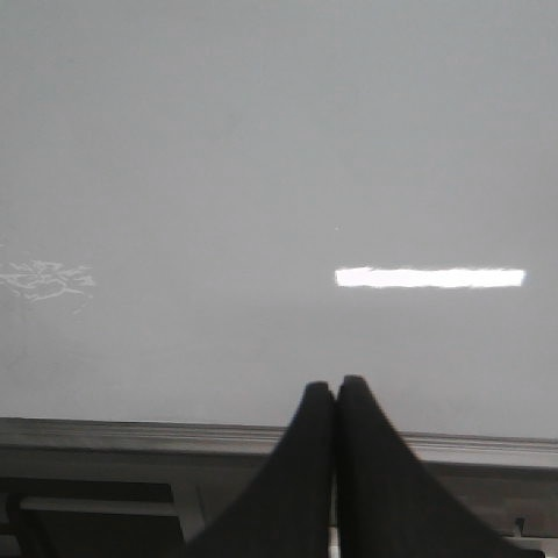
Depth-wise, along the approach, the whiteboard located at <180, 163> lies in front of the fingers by 27.7 cm.
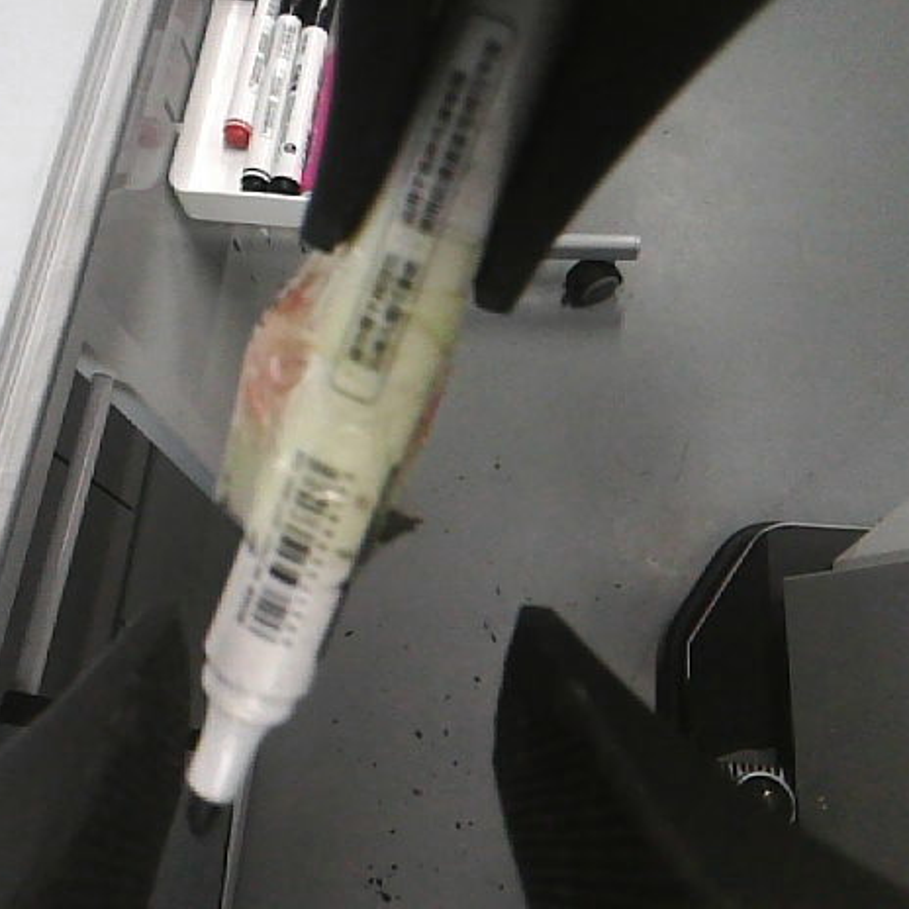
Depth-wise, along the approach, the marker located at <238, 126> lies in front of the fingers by 42.3 cm.
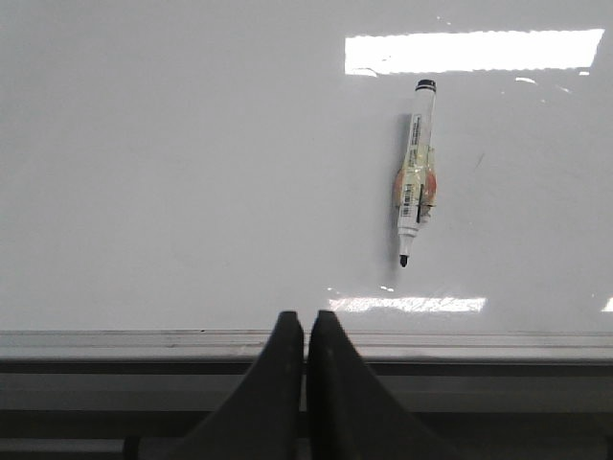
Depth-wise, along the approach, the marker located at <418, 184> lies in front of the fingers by 22.1 cm.
